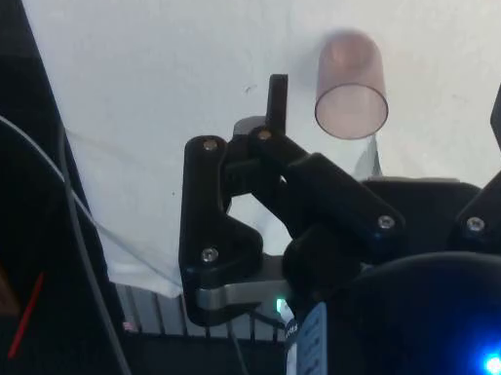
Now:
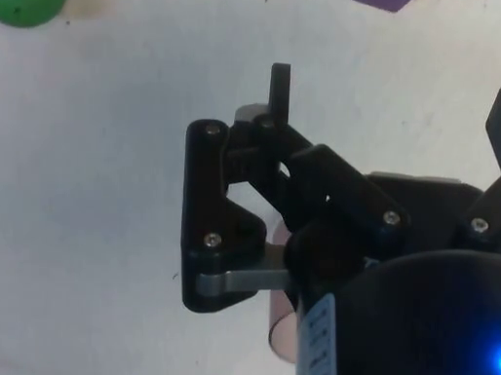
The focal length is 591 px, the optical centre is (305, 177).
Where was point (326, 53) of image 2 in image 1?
out of view
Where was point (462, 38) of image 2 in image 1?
out of view
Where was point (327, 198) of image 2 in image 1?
moved
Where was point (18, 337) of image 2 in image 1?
[130, 133]
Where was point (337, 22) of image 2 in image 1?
out of view
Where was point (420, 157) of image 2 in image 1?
out of view
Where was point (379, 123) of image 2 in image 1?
out of view
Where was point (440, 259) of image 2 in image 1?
on the gripper
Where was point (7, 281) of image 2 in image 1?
[126, 84]
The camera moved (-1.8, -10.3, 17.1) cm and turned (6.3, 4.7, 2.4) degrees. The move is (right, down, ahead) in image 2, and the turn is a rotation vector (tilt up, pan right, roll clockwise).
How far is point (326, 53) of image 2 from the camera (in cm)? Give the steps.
Match in image 1: out of view, so can't triangulate
Depth ≈ 36.0 cm
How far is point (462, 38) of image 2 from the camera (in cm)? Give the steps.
Match in image 1: out of view, so can't triangulate
Depth ≈ 35.9 cm
